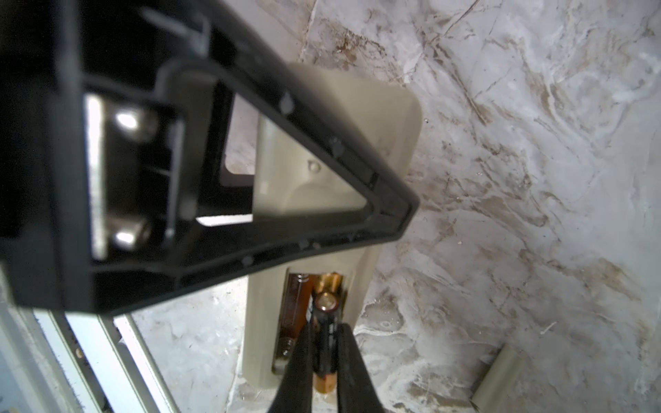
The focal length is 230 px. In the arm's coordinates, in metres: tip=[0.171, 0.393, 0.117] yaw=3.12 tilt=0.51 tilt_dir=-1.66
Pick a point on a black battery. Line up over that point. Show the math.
Black battery: at (326, 322)
Spot straight below the gripper: (322, 336)
Error right in the picture: about 0.001 m
Error up in the picture: about 0.010 m
Picture right, in the arm's axes = (cos(yaw), sin(yaw)) = (cos(3.12), sin(3.12)) = (-1.000, 0.022)
Picture up, in the arm's axes = (-sin(yaw), cos(yaw)) = (-0.022, -1.000)
Move = error right * picture right + error up * picture up = 0.001 * (-1.000, 0.022) + 0.010 * (-0.022, -1.000) = (-0.001, -0.010) m
Target = tip + move = (0.171, 0.393) + (-0.001, -0.010) = (0.170, 0.383) m
Length of the move = sqrt((-0.001)^2 + (-0.010)^2) = 0.010 m
Lined up before moving (within 0.02 m)? 0.010 < 0.02, so yes
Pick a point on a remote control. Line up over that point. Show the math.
Remote control: at (379, 118)
Spot straight below the gripper: (322, 336)
Error right in the picture: about 0.014 m
Error up in the picture: about 0.070 m
Picture right, in the arm's axes = (cos(yaw), sin(yaw)) = (cos(3.12), sin(3.12)) = (-1.000, 0.022)
Picture up, in the arm's axes = (-sin(yaw), cos(yaw)) = (-0.022, -1.000)
Move = error right * picture right + error up * picture up = 0.014 * (-1.000, 0.022) + 0.070 * (-0.022, -1.000) = (-0.016, -0.070) m
Target = tip + move = (0.171, 0.393) + (-0.016, -0.070) = (0.155, 0.323) m
Length of the move = sqrt((-0.016)^2 + (-0.070)^2) = 0.072 m
Lined up before moving (within 0.02 m)? 0.072 >= 0.02, so no
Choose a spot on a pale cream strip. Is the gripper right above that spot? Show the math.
Pale cream strip: at (501, 372)
Spot straight below the gripper: (322, 336)
Error right in the picture: about 0.157 m
Error up in the picture: about -0.082 m
Picture right, in the arm's axes = (cos(yaw), sin(yaw)) = (cos(3.12), sin(3.12)) = (-1.000, 0.022)
Picture up, in the arm's axes = (-sin(yaw), cos(yaw)) = (-0.022, -1.000)
Move = error right * picture right + error up * picture up = 0.157 * (-1.000, 0.022) + (-0.082) * (-0.022, -1.000) = (-0.155, 0.085) m
Target = tip + move = (0.171, 0.393) + (-0.155, 0.085) = (0.016, 0.478) m
Length of the move = sqrt((-0.155)^2 + 0.085^2) = 0.177 m
Lined up (within 0.02 m)? 0.177 >= 0.02, so no
